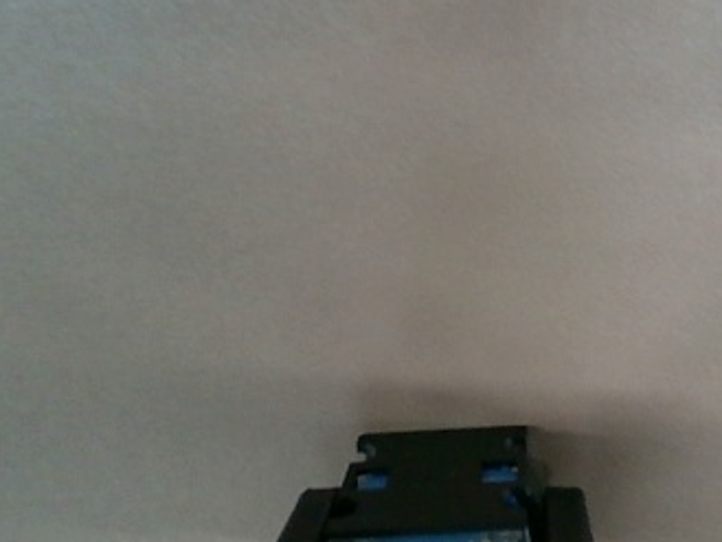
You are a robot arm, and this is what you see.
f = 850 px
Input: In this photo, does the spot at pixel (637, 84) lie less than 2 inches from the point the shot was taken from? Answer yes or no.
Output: no
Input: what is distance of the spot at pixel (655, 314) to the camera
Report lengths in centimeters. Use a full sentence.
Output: Along the camera's viewing axis, the spot at pixel (655, 314) is 14.5 centimeters out.
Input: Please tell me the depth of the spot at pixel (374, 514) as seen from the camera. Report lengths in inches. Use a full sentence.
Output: Looking through the camera, the spot at pixel (374, 514) is about 5.5 inches away.
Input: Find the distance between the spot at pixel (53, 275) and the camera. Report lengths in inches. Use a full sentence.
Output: Along the camera's viewing axis, the spot at pixel (53, 275) is 6.4 inches out.
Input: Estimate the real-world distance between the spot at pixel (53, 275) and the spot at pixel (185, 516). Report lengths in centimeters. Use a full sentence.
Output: As the crow flies, the spot at pixel (53, 275) to the spot at pixel (185, 516) is 5.5 centimeters.
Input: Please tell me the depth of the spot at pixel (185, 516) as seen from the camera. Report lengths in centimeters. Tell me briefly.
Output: The depth of the spot at pixel (185, 516) is 18.0 centimeters.
